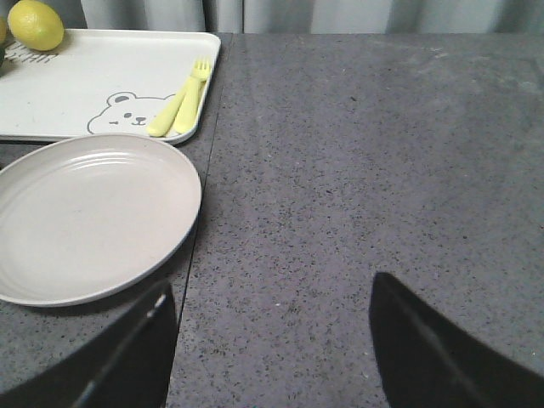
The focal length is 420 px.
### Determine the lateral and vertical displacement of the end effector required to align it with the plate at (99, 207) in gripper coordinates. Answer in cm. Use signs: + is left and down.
[16.3, 7.8]

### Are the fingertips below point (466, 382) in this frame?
no

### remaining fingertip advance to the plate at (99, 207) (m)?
0.263

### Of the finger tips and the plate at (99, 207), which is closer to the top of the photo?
the plate at (99, 207)

